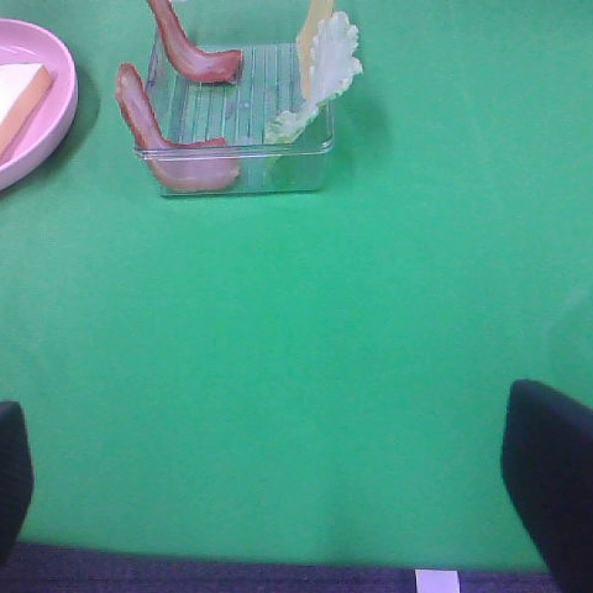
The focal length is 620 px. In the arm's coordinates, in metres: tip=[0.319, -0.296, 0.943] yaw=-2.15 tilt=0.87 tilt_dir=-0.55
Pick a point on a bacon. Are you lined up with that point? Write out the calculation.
Bacon: at (201, 67)
Going straight down, the gripper lands at: (261, 546)
Gap right in the image ≈ -0.043 m
Gap up in the image ≈ 0.362 m
Image right, in the arm's axes = (cos(yaw), sin(yaw)) = (cos(-2.15), sin(-2.15)) = (-0.547, -0.837)
Image up, in the arm's axes = (-sin(yaw), cos(yaw)) = (0.837, -0.547)
Move = gap right × image right + gap up × image up = -0.043 × (-0.547, -0.837) + 0.362 × (0.837, -0.547) = (0.327, -0.162) m
Goal = tip + move = (0.319, -0.296) + (0.327, -0.162) = (0.646, -0.458) m
Length of the move = √(0.327² + (-0.162)²) = 0.365 m
Lined up (within 0.02 m)? 0.365 ≥ 0.02, so no
